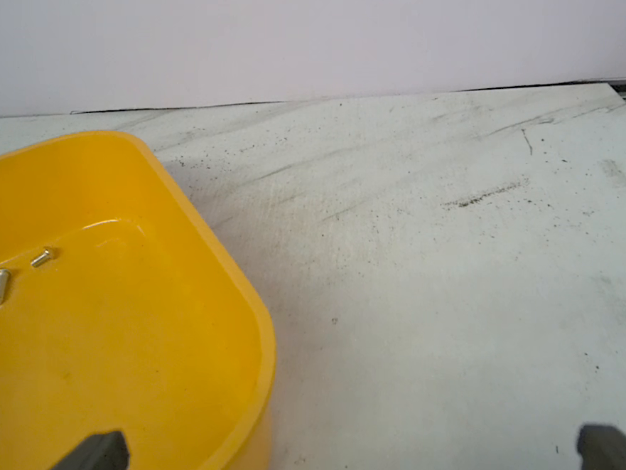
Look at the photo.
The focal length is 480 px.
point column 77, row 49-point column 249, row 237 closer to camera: point column 249, row 237
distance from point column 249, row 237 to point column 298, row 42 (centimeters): 19.2
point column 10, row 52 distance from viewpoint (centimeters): 44.9
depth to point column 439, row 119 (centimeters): 42.3
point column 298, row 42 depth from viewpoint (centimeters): 42.7
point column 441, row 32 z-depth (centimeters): 41.6
